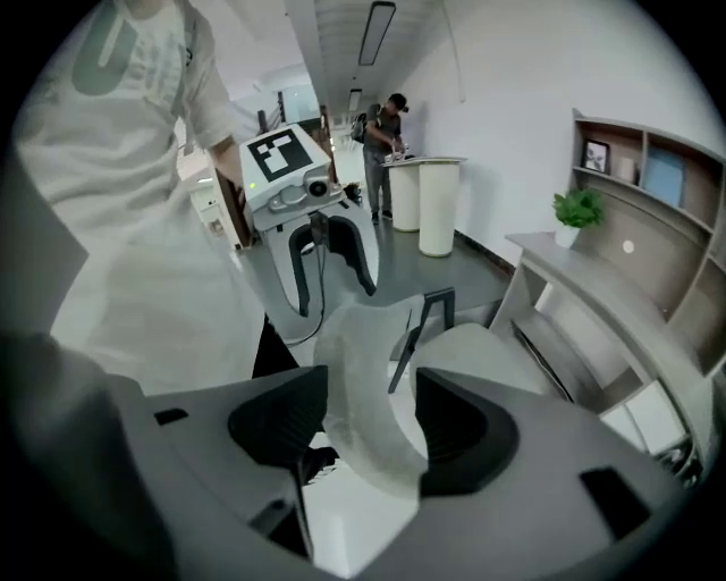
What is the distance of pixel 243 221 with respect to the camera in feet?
7.07

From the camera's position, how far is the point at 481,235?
126.0 centimetres

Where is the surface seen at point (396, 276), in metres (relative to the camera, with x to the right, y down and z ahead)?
(0.210, -0.067, 1.233)

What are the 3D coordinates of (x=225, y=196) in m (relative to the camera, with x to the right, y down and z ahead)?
(-1.994, -1.240, 1.823)

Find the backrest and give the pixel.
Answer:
[356, 352]

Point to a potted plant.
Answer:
(579, 209)

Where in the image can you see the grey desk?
(589,296)

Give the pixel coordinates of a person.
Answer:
(390,124)

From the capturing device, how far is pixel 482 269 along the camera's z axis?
1.15m

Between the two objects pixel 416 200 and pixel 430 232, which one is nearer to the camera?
pixel 430 232

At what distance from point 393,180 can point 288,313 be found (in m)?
1.67

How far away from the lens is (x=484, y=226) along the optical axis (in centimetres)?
119.8

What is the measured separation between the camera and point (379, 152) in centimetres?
193.1

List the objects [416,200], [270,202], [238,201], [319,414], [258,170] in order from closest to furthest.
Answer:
1. [319,414]
2. [258,170]
3. [270,202]
4. [416,200]
5. [238,201]

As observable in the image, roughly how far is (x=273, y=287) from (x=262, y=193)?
1.61m

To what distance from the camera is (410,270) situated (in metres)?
1.26

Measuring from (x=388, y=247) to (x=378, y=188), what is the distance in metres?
1.32

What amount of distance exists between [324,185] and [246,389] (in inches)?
6.84

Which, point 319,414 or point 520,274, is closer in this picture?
point 319,414

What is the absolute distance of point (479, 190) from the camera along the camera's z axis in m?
1.14

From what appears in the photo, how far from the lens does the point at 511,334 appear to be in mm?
938
